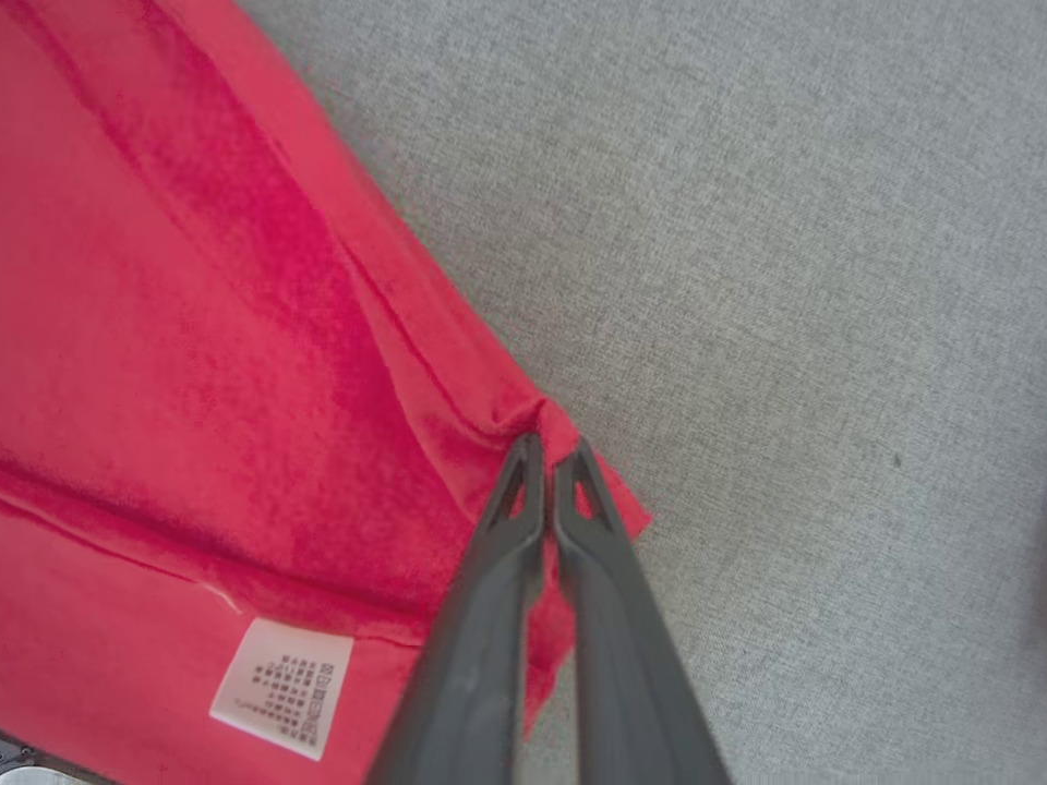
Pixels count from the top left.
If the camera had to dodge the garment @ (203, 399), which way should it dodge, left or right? right
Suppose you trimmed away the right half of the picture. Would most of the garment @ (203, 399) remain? yes
